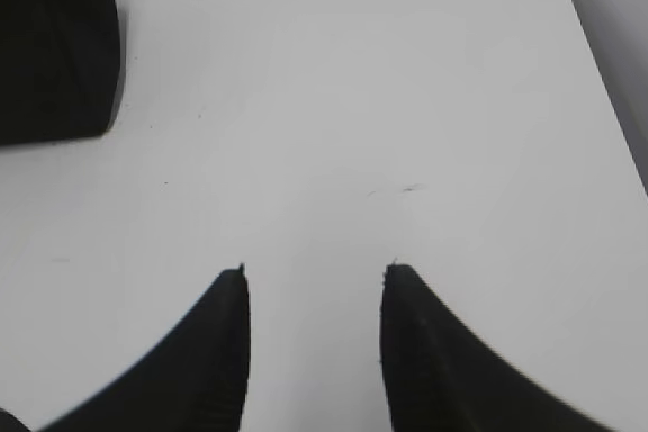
Q: i need the depth for the bag at (29, 50)
(in m)
A: 0.34 m
Q: Teleop question: on the wrist feed, do I drive up or down to aim at the bag at (29, 50)?
A: up
Q: Tell me which way, left or right, the TCP should go for the bag at (29, 50).
A: left
